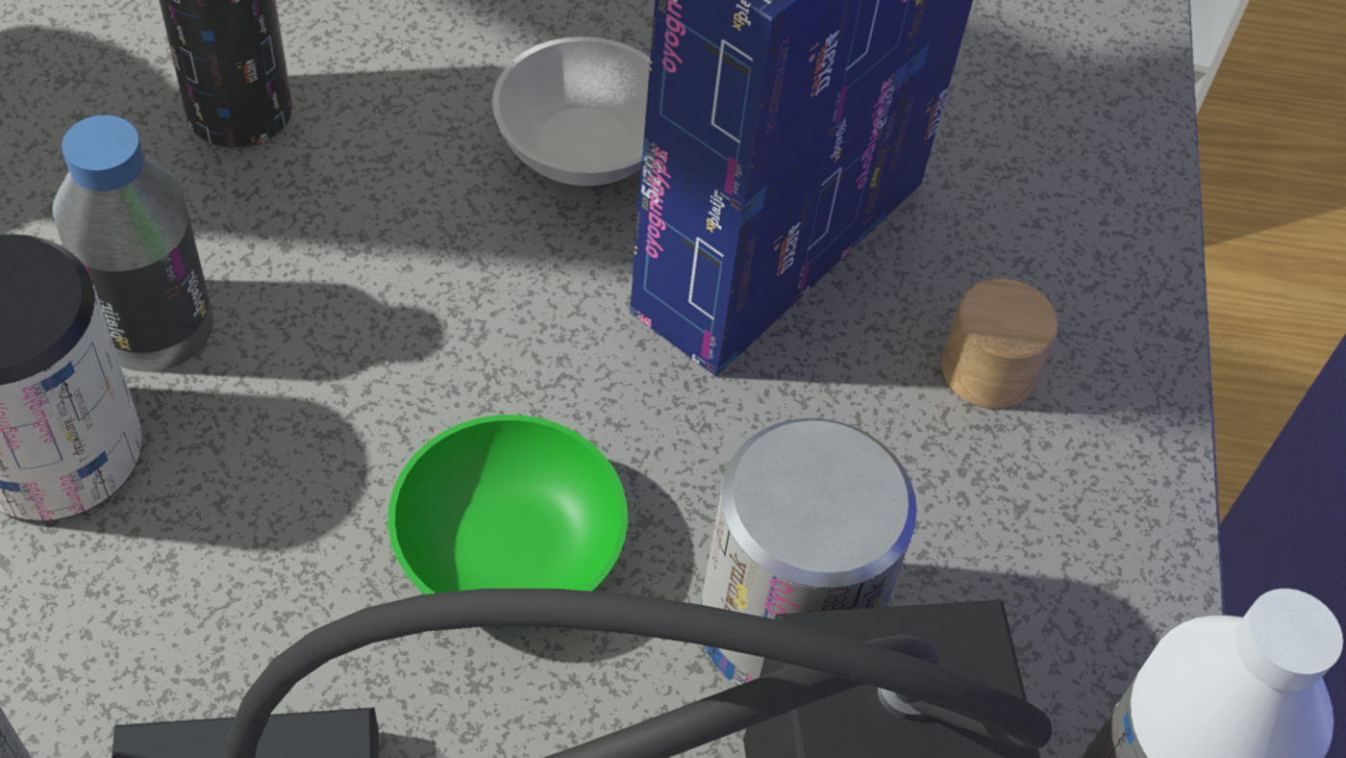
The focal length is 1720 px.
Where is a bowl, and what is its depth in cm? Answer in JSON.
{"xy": [507, 508], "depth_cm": 75.4}
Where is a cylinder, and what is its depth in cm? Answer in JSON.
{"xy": [999, 342], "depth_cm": 77.6}
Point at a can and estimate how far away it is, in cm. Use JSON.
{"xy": [807, 527], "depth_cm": 63.6}
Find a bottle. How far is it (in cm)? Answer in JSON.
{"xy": [134, 244], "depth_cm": 71.7}
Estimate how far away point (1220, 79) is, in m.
2.16
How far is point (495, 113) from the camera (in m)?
0.85
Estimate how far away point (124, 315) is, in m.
0.75
